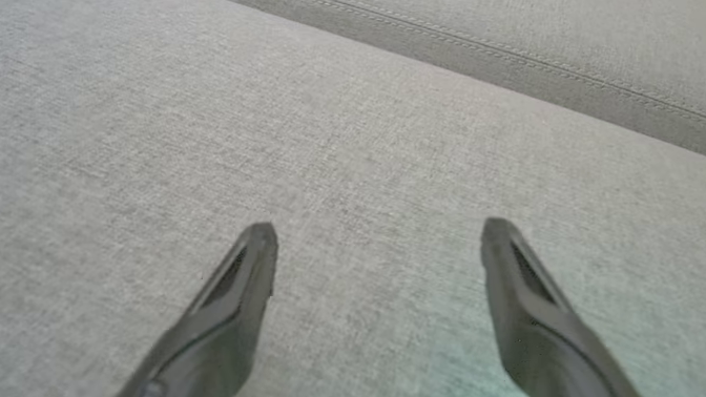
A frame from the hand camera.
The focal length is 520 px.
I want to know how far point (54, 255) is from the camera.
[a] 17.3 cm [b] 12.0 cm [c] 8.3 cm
b
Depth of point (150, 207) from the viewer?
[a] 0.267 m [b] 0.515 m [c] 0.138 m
c
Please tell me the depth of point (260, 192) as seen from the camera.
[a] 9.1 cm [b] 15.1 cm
b
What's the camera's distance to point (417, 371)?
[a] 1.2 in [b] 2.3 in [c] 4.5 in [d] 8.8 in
c
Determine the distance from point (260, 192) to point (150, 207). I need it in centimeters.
3.0 cm
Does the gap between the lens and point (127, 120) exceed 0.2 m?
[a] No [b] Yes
a
